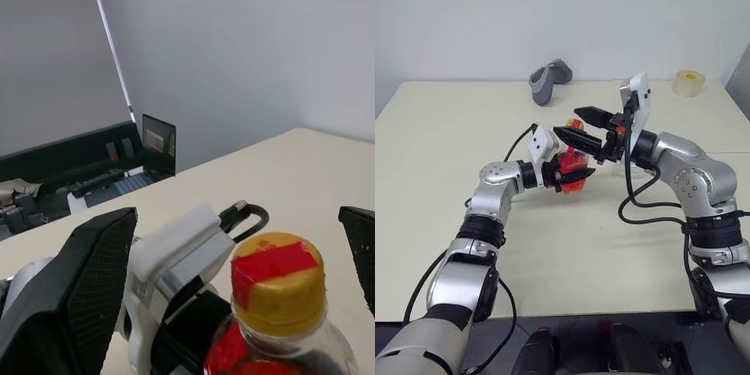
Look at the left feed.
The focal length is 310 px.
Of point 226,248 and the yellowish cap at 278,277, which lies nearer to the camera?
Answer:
the yellowish cap at 278,277
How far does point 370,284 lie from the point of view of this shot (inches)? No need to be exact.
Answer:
approximately 3 inches
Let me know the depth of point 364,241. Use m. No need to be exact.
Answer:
approximately 0.08 metres
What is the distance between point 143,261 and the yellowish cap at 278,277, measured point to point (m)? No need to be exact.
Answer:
approximately 0.06 metres
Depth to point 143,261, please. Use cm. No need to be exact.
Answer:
approximately 13 centimetres
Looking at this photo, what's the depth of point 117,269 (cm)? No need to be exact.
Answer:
approximately 8 centimetres
